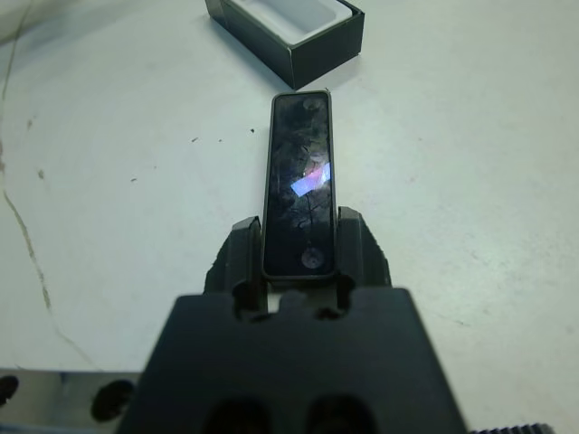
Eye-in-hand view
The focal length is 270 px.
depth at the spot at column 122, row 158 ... 16.2cm.
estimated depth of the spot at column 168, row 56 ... 19.4cm.
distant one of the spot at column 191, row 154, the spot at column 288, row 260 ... The spot at column 191, row 154.
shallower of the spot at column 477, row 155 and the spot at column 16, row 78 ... The spot at column 477, row 155.
